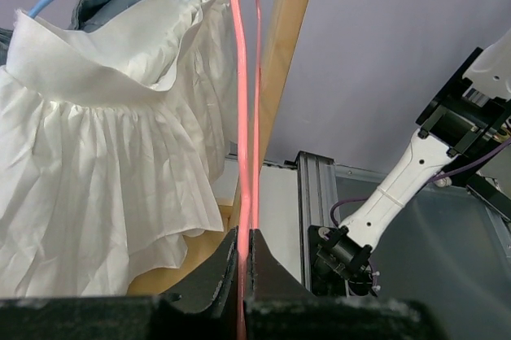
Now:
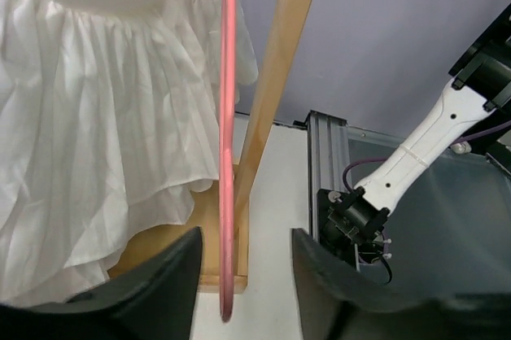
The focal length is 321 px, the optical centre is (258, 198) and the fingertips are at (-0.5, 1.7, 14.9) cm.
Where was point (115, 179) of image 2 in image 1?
[118, 235]
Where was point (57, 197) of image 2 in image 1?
[67, 254]
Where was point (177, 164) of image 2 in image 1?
[174, 217]
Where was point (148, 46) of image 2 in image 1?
[152, 126]
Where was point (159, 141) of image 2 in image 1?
[158, 198]
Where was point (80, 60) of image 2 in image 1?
[93, 145]
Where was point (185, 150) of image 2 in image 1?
[181, 204]
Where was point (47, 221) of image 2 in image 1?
[58, 275]
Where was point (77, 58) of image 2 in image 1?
[91, 144]
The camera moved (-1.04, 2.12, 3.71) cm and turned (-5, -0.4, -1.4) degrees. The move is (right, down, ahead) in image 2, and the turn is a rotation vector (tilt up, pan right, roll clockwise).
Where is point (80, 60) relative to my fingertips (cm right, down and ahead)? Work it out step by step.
Same point in image 1: (93, 145)
Lens distortion: small
With the camera's turn undone = (93, 145) rotated by (5, 0.4, 1.4) degrees = (94, 112)
Disparity in y = 112 - 60 = 52 px
Pixels from centre = 112 - 198 = -86 px
Depth = (focal length × move down - pixels from centre × move ahead) / disparity = (321 × 2.12 - (-86) × 3.71) / 52 = (680.52 - (-319.06)) / 52 = 999.58 / 52 = 19.2 cm
Right of the camera ≈ -10.8 cm
Down from the camera ≈ -8.4 cm
Offset = (right, down, depth) - fingertips = (-10.8, -8.4, 19.2) - (-0.5, 1.7, 14.9) = (-10.3, -10.1, 4.3) cm
Between the fingers? no
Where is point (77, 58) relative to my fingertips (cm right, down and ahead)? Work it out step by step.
Same point in image 1: (91, 144)
Lens distortion: small
With the camera's turn undone = (91, 144) rotated by (5, 0.4, 1.4) degrees = (92, 111)
Disparity in y = 111 - 58 = 53 px
Pixels from centre = 111 - 198 = -87 px
Depth = (focal length × move down - pixels from centre × move ahead) / disparity = (321 × 2.12 - (-87) × 3.71) / 53 = (680.52 - (-322.77)) / 53 = 1003.29 / 53 = 18.9 cm
Right of the camera ≈ -10.8 cm
Down from the camera ≈ -8.4 cm
Offset = (right, down, depth) - fingertips = (-10.8, -8.4, 18.9) - (-0.5, 1.7, 14.9) = (-10.3, -10.1, 4.0) cm
Between the fingers? no
